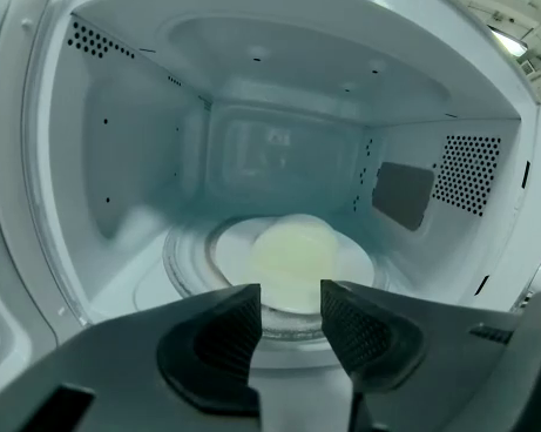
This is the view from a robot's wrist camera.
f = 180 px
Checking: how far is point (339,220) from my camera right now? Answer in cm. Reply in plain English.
Looking through the camera, point (339,220) is about 30.7 cm away.
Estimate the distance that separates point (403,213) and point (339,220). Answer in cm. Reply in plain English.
As the crow flies, point (403,213) to point (339,220) is 12.7 cm.
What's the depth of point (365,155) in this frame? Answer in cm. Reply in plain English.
Point (365,155) is at a depth of 27.5 cm.
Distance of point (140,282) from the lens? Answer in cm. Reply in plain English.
From the look of it, point (140,282) is 12.1 cm from the camera.
